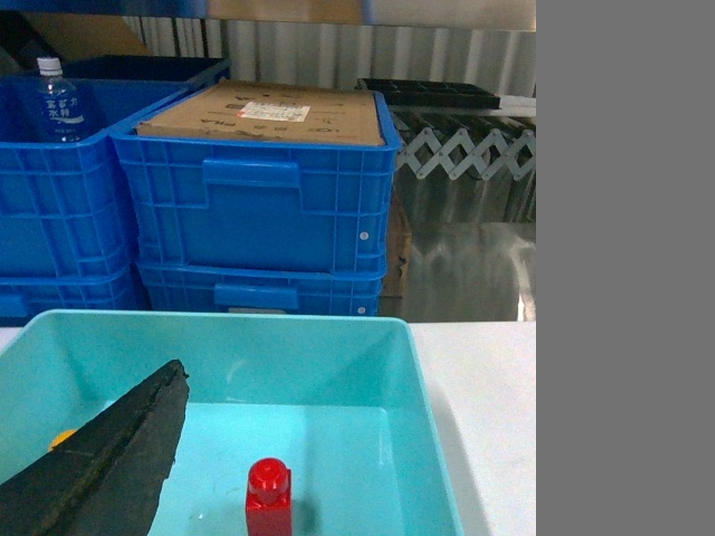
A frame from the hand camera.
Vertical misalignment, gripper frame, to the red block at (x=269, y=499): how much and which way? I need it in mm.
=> 202 down
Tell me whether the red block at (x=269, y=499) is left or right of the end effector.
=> left
